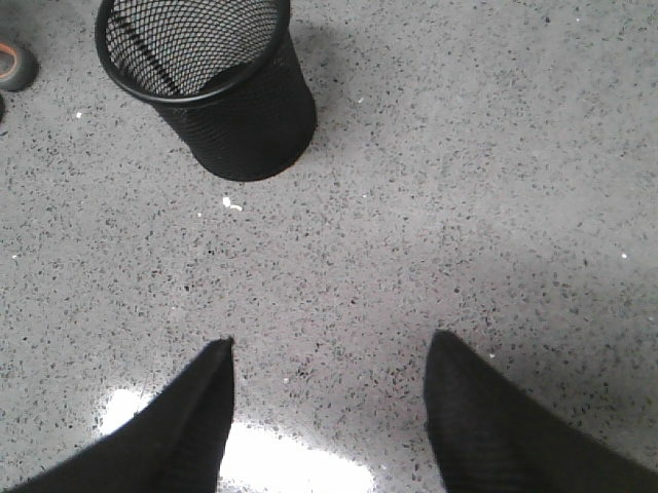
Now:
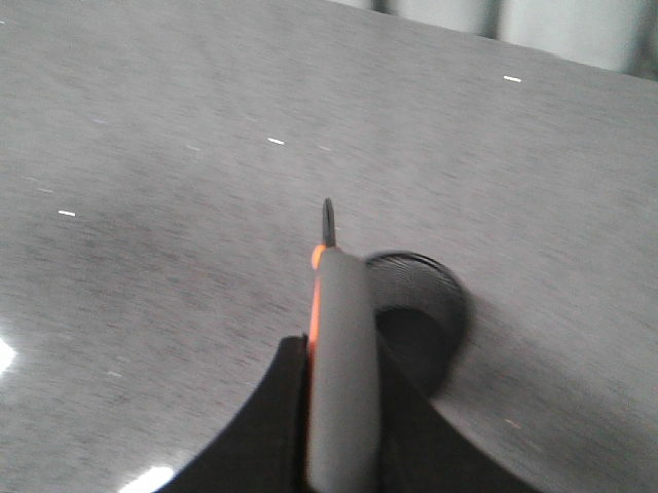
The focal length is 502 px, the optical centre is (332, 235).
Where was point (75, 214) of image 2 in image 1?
out of view
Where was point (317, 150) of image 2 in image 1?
out of view
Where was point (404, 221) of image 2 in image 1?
out of view
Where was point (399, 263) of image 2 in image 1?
out of view
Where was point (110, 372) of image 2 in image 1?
out of view
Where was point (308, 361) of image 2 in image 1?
on the gripper
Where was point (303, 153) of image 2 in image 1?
out of view
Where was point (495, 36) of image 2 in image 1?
out of view
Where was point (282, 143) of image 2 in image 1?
out of view
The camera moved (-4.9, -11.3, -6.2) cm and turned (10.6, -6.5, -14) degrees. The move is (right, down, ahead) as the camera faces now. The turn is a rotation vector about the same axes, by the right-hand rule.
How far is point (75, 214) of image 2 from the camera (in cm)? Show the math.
Match in image 1: out of view, so can't triangulate
Depth ~ 50.9 cm
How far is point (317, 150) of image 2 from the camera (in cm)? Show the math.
Match in image 1: out of view, so can't triangulate
Depth ~ 50.3 cm
